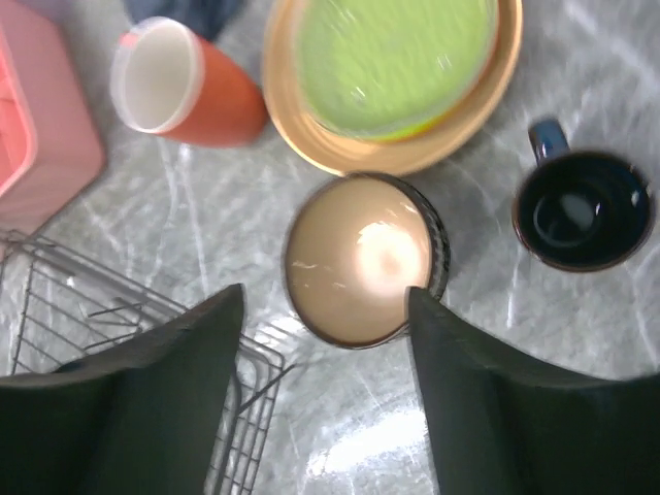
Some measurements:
[request] what depth is the point at (124,60) at
[reply] 12.0 inches
[request] distance camera the point at (305,27)
[reply] 12.7 inches
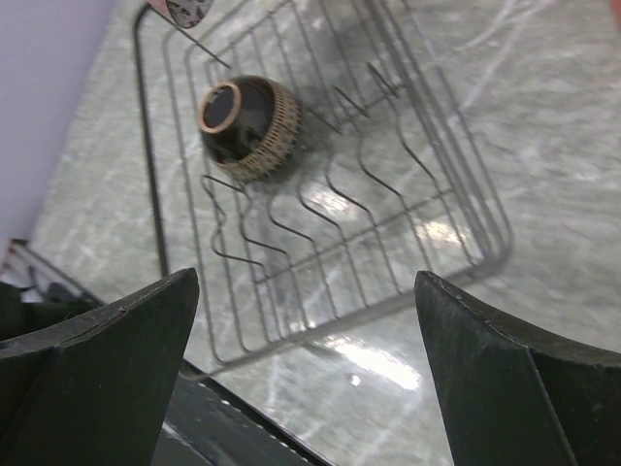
[request] what depth is the point at (440,146) at
[reply] 13.2 inches
[request] distance camera the point at (601,299)
[reply] 10.0 inches
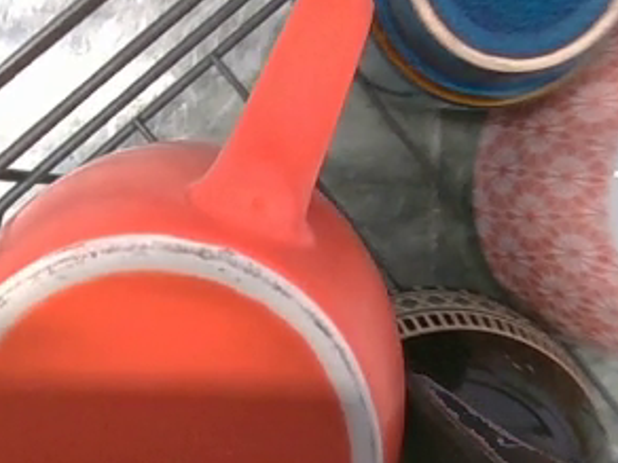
[request] what depth is the point at (45,94) at
[reply] 10.8 inches
[request] distance camera the point at (443,136)
[reply] 11.4 inches
